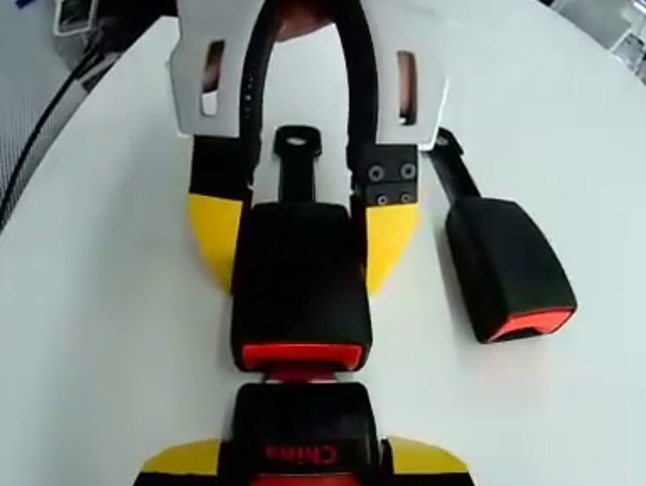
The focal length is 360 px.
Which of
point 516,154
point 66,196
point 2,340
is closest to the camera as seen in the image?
point 2,340

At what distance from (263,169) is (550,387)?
7.55 inches

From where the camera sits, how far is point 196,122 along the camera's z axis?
0.110m

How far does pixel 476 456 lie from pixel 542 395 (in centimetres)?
4.8

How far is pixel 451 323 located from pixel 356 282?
57 mm

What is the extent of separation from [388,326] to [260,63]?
0.116 m

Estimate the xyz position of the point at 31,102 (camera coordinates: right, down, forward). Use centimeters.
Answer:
(-22.4, -12.4, 19.8)

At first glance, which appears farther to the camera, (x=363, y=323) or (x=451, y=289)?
(x=451, y=289)

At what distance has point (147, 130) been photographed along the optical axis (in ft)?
0.721

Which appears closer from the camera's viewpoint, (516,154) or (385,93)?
(385,93)

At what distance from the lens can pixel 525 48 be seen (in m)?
0.433

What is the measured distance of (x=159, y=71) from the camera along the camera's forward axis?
27.5 cm

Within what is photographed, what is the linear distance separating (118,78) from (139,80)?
0.089 feet

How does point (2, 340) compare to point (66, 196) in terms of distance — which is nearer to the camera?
point (2, 340)

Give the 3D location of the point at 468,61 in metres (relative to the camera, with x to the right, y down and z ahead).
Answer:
(0.163, -0.206, 0.340)

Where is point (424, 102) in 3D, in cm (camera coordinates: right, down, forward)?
(3.7, -5.1, 11.9)

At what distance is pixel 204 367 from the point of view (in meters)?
0.132

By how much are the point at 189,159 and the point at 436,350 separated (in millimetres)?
172

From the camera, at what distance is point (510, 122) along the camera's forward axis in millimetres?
273

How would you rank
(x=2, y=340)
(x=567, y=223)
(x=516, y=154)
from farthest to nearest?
1. (x=516, y=154)
2. (x=567, y=223)
3. (x=2, y=340)

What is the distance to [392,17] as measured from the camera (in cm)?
10.1

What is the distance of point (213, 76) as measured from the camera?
0.105 metres

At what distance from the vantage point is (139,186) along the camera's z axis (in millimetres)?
188
